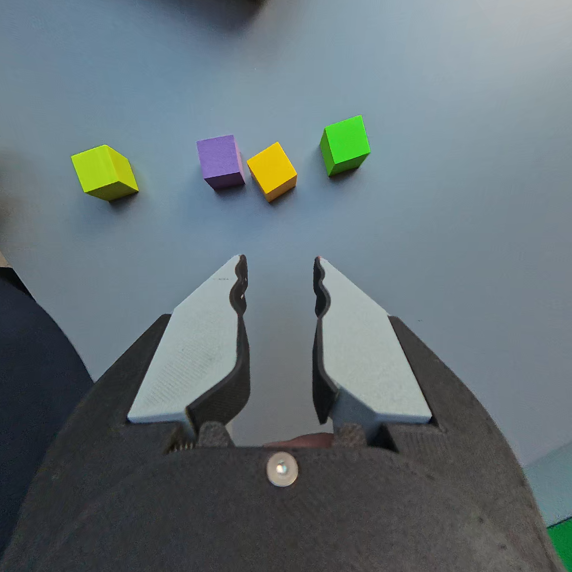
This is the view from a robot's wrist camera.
The distance of the yellow cube near (271, 171) from the green cube near (345, 145) is about 5cm.
Between point (413, 221) and the green cube near (345, 145), the one closer to the camera is the green cube near (345, 145).
In this image, the depth of the yellow cube near (271, 171) is roughly 18cm.
Point (443, 429) lies at roughly 6cm from the camera.
In this image, the depth of point (106, 399) is roughly 6cm.
